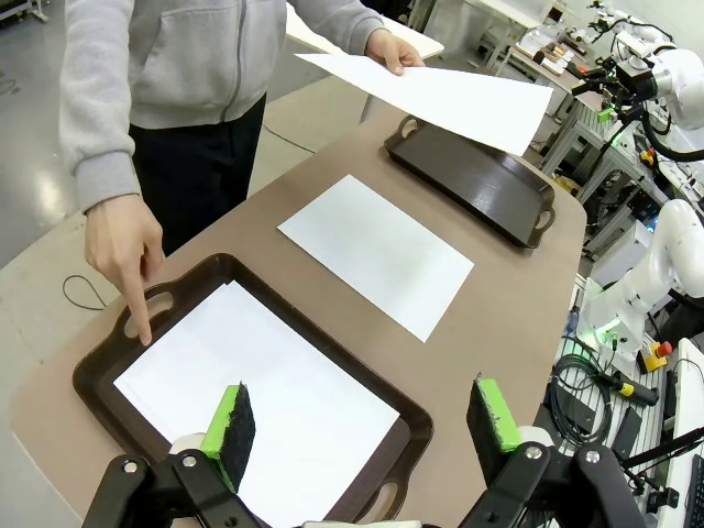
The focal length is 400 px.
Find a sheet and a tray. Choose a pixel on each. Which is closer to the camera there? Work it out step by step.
Sheet: at (392, 259), depth ≈ 66.3 cm
Tray: at (477, 175), depth ≈ 88.0 cm
Depths: 66.3 < 88.0
Closer: sheet
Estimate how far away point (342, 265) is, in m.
0.629
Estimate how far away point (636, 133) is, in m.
1.948
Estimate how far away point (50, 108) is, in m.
1.893
